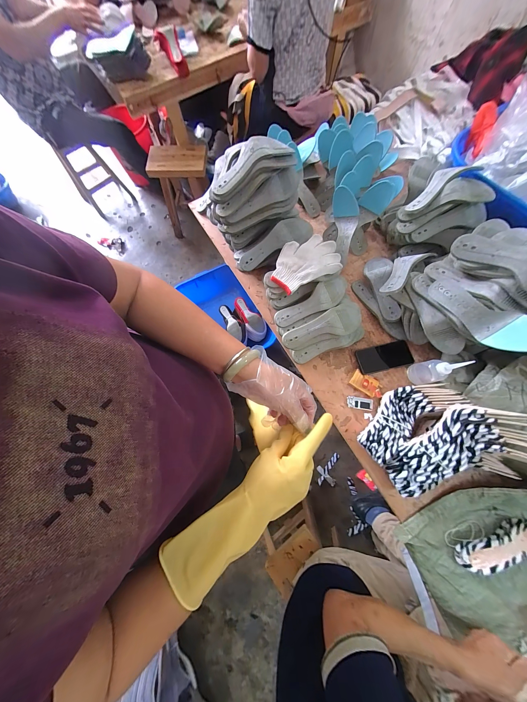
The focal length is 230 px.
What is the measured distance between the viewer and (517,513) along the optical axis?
57.2cm

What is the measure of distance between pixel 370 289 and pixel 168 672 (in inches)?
64.20

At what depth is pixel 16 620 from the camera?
0.111 meters

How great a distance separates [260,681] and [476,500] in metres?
1.328

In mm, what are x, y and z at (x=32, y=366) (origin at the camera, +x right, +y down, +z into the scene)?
(-138, 10, 136)

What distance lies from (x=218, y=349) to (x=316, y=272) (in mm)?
416

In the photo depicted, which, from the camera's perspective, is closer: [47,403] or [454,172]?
[47,403]

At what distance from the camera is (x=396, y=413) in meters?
0.599

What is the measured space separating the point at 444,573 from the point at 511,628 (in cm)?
15.9

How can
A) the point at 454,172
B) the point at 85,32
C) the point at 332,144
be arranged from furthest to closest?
the point at 85,32 → the point at 332,144 → the point at 454,172

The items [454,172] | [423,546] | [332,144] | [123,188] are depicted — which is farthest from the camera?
[123,188]

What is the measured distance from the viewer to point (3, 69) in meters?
1.047

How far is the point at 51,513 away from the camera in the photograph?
12.8 centimetres

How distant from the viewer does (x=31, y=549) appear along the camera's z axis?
12.1 centimetres

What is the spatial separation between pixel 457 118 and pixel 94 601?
146.9 centimetres

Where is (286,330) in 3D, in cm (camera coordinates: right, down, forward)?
(6.9, -6.2, 67.9)

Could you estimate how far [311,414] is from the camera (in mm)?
378

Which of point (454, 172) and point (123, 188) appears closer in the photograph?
point (454, 172)

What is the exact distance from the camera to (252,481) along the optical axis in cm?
30.6

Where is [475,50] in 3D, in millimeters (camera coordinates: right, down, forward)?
(783, -1113, 839)

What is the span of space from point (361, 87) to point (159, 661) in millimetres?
2955

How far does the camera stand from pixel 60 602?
0.406 feet

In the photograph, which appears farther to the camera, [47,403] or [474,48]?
[474,48]
